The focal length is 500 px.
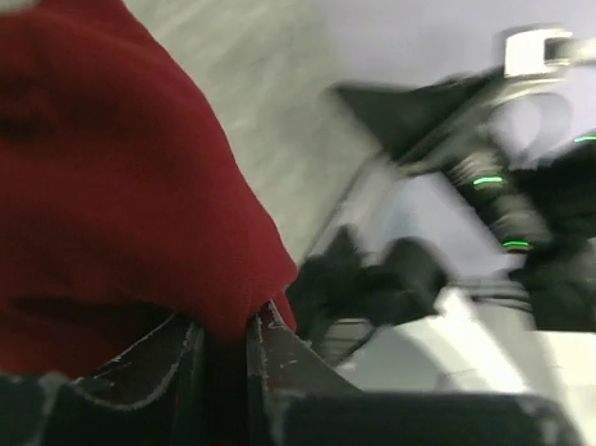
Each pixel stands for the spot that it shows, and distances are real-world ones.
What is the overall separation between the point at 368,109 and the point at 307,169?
0.788 feet

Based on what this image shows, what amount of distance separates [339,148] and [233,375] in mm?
585

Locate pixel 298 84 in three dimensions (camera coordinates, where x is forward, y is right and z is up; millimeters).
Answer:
(621, 0, 169)

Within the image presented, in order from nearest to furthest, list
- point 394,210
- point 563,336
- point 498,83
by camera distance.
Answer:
point 498,83
point 563,336
point 394,210

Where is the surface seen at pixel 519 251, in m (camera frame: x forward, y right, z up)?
(0.427, 0.182, -0.023)

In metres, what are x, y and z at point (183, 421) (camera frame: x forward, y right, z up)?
(0.081, -0.019, -0.033)

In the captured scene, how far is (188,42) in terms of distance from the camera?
483 mm

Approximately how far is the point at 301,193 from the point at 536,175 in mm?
268

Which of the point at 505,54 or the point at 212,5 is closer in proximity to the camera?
the point at 505,54

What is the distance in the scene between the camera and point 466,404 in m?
0.033

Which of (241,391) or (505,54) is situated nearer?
(241,391)

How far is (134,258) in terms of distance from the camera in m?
0.123

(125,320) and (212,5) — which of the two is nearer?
(125,320)

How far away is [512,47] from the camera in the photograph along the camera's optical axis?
39.6 cm

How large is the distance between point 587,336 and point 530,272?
74 mm

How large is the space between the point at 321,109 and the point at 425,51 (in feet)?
0.524

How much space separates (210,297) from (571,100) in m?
0.660

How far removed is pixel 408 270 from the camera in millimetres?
511

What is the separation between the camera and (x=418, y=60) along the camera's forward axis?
69.1 centimetres

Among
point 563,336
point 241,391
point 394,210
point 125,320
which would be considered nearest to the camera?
point 241,391

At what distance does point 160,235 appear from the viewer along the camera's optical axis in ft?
0.411

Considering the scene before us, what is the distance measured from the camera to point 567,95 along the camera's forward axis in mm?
643

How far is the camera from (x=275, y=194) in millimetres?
564
